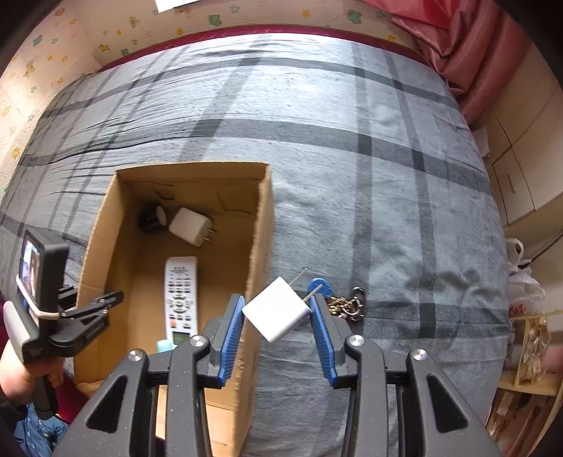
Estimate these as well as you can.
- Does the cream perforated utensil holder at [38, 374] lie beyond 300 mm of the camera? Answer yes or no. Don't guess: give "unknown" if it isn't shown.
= unknown
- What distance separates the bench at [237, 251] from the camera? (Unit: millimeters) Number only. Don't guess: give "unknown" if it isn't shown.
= unknown
- The remote at [180, 295] and point [369, 101]: distance? (Unit: millimeters) Number only. Don't guess: give "unknown" if it isn't shown.
= 534
- How far away does the white charger at [276, 310] sit from the point where this was shot? (Unit: millimeters) Number only. Don't guess: give "unknown" if it isn't shown.
= 110
